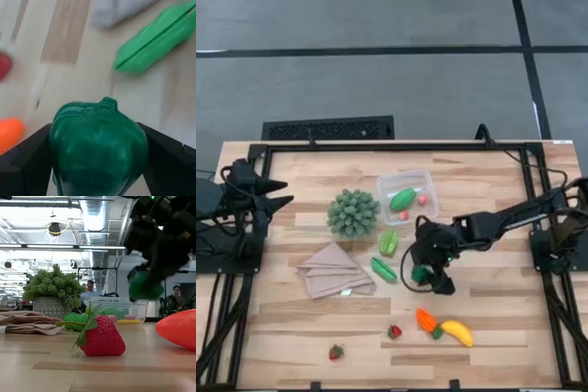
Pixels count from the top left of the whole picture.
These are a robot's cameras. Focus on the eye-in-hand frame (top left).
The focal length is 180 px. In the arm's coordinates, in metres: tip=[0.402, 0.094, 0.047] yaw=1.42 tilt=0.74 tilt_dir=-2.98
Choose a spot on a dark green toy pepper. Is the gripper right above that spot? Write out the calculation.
Dark green toy pepper: at (98, 147)
Where the gripper would land: (94, 129)
Error right in the picture ≈ 0.009 m
Error up in the picture ≈ -0.014 m
Picture right, in the arm's axes = (cos(yaw), sin(yaw)) = (cos(1.42), sin(1.42)) = (0.150, 0.989)
Picture up, in the arm's axes = (-sin(yaw), cos(yaw)) = (-0.989, 0.150)
Move = error right × picture right + error up × picture up = 0.009 × (0.150, 0.989) + (-0.014) × (-0.989, 0.150) = (0.015, 0.007) m
Target = tip + move = (0.402, 0.094) + (0.015, 0.007) = (0.417, 0.101) m
Distance to move = √(0.015² + 0.007²) = 0.017 m
Lined up (within 0.02 m)? 0.017 < 0.02, so yes
